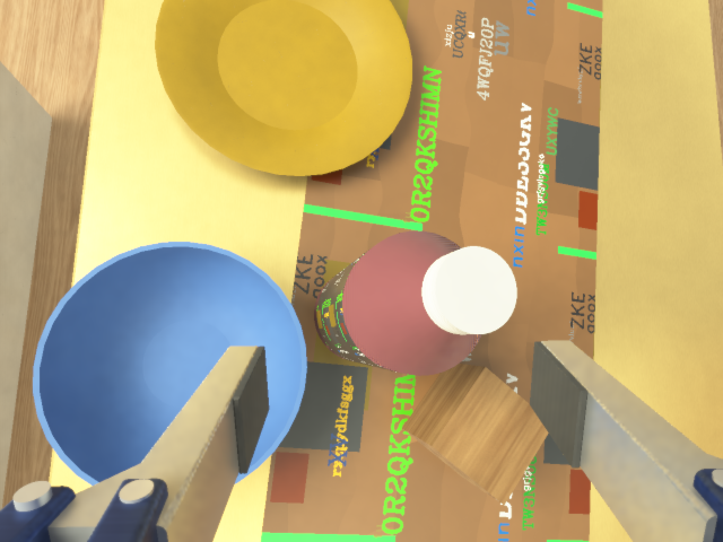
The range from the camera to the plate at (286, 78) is 34.6 centimeters.
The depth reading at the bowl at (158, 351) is 30.2 centimeters.
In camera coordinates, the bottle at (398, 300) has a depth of 18.6 centimeters.
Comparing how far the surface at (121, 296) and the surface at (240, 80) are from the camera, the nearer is the surface at (121, 296).
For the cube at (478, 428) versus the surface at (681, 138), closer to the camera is the cube at (478, 428).
